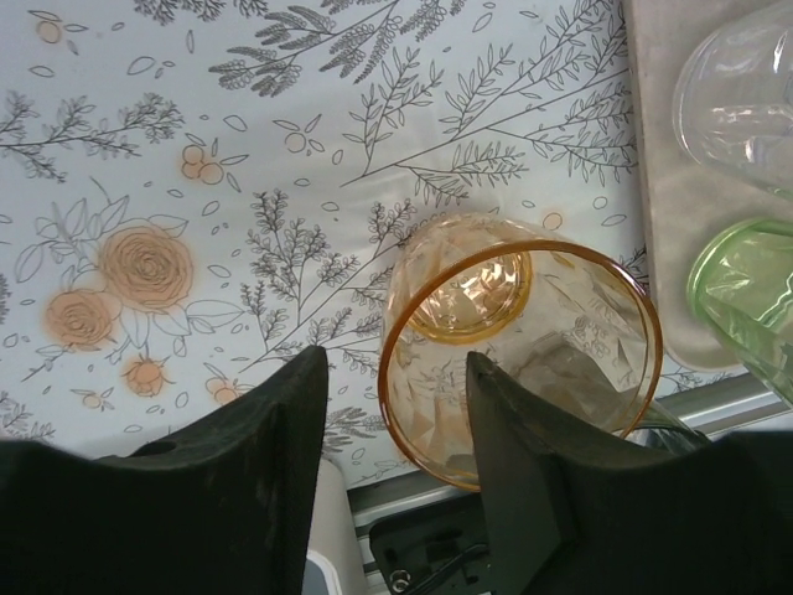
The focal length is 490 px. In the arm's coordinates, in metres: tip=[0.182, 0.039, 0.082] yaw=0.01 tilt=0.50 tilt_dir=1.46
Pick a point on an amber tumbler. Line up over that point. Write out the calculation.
Amber tumbler: pixel (471, 293)
Going straight down, the gripper lands at: (386, 279)
Gap right in the image ≈ 0.038 m
Gap up in the image ≈ -0.004 m
Image right, in the arm's axes = (cos(yaw), sin(yaw)) = (cos(0.01), sin(0.01)) = (1.000, 0.010)
Image up, in the arm's axes = (-sin(yaw), cos(yaw)) = (-0.010, 1.000)
Move = gap right × image right + gap up × image up = 0.038 × (1.000, 0.010) + (-0.004) × (-0.010, 1.000) = (0.038, -0.004) m
New position = tip + move = (0.182, 0.039) + (0.038, -0.004) = (0.220, 0.035) m
Length of the move = √(0.038² + (-0.004)²) = 0.038 m
Already lined up (within 0.02 m)? 0.038 ≥ 0.02, so no
